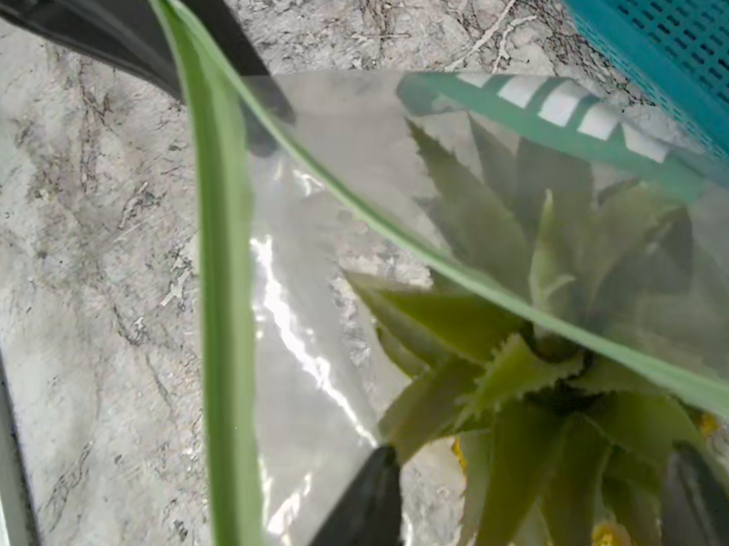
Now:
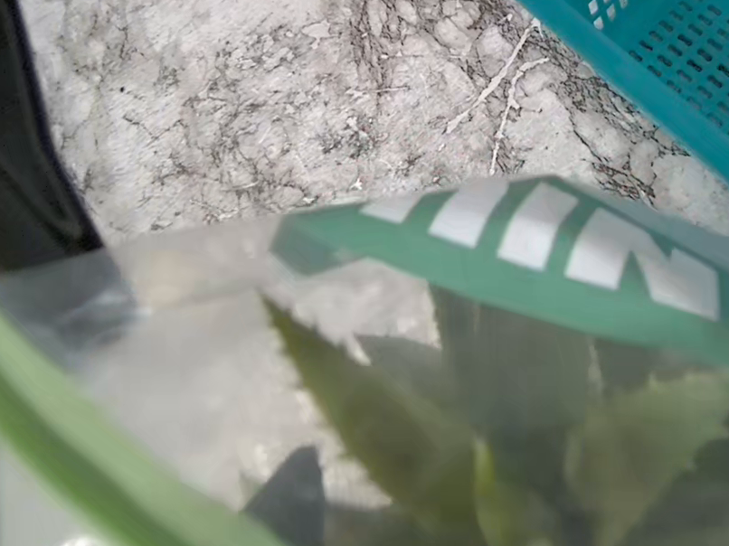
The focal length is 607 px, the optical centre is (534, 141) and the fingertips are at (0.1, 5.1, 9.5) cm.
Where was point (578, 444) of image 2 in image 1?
[584, 230]
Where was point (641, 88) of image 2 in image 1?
[621, 37]
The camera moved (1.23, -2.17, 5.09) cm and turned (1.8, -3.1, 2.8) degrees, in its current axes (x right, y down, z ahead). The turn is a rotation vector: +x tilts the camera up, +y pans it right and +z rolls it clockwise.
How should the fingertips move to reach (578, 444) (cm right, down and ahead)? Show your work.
Match in image 1: (584, 230)
Lens distortion: small
With the camera's turn undone = (584, 230) rotated by (-1.8, 3.1, -2.8) degrees = (622, 247)
Disparity in y = 247 - 444 = -197 px
Pixels from centre = 247 - 141 = 106 px
Depth = (focal length * move down - pixels from centre * move ahead) / disparity = (607 * (-2.17) - 106 * 5.09) / (-197) = (-1317.19 - 539.54) / (-197) = -1856.73 / (-197) = 9.4 cm
Right of the camera: about 0.7 cm
Down from the camera: about 4.4 cm
From the fingertips = (right, down, depth) - fingertips = (0.7, 4.4, 9.4) - (0.1, 5.1, 9.5) = (0.6, -0.7, -0.1) cm
Between the fingers? yes
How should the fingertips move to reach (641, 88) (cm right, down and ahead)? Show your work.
Match in image 1: (621, 37)
Lens distortion: small, but non-square pixels can throw off triangulation
Depth by eye: about 25.4 cm
Right of the camera = (x - centre x) * depth / focal length = (641 - 534) * 25.4 / 607 = 4.5 cm
Down from the camera = (y - centre y) * depth / focal length = (88 - 141) * 25.4 / 607 = -2.2 cm
From the fingertips = (right, down, depth) - fingertips = (4.5, -2.2, 25.4) - (0.1, 5.1, 9.5) = (4.4, -7.3, 15.9) cm
Between the fingers? no
